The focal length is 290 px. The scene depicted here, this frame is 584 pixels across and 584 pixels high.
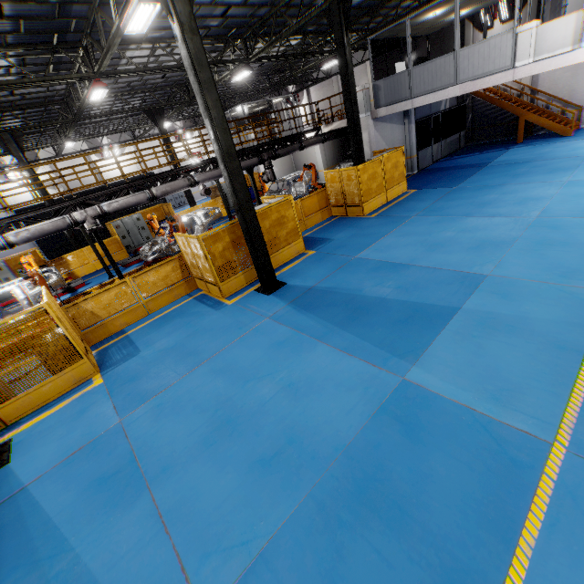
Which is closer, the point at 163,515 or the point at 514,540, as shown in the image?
the point at 514,540

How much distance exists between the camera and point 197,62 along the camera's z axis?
6.71 metres

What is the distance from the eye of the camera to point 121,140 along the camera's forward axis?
31.3 metres

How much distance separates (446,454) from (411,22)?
17355mm

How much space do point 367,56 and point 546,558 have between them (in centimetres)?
3240

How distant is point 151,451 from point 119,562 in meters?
1.57

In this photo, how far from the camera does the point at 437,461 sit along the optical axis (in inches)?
150

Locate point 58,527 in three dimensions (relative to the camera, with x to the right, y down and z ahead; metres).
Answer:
(-3.47, 3.51, 4.34)

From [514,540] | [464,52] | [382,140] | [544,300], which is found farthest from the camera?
[382,140]

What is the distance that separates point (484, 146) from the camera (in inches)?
826

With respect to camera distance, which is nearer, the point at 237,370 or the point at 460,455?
the point at 460,455

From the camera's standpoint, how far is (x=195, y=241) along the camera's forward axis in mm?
9148

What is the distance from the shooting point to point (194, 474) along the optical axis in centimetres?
454

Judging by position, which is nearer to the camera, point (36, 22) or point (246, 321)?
point (246, 321)

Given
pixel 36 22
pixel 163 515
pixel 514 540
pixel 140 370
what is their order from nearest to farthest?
pixel 514 540 < pixel 163 515 < pixel 140 370 < pixel 36 22

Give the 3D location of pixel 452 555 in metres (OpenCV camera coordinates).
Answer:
(1.65, 2.72, 3.01)

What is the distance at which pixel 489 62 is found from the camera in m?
11.3

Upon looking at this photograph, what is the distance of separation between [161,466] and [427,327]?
5554 millimetres

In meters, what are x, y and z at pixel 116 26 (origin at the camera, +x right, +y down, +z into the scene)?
(-5.16, -7.82, 8.59)

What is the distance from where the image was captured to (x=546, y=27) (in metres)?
9.98

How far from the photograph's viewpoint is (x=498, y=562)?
288 cm

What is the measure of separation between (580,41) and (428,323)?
37.7 ft

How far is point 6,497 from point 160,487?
302cm
